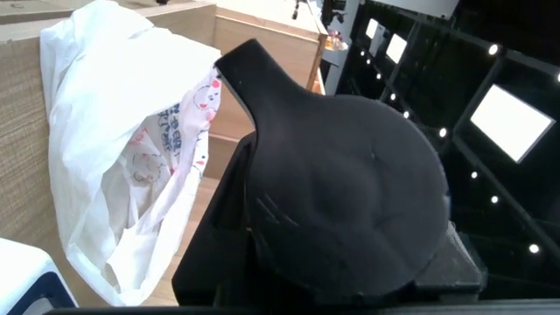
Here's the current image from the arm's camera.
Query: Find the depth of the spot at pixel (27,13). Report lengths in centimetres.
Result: 29.9 cm.
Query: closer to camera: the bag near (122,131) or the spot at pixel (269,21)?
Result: The bag near (122,131).
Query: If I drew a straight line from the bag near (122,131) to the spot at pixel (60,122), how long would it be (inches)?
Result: 1.9 in.
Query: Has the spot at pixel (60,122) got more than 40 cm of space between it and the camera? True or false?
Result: False.
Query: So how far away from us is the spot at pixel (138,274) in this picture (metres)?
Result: 0.310 m.
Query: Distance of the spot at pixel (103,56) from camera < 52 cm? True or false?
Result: True.
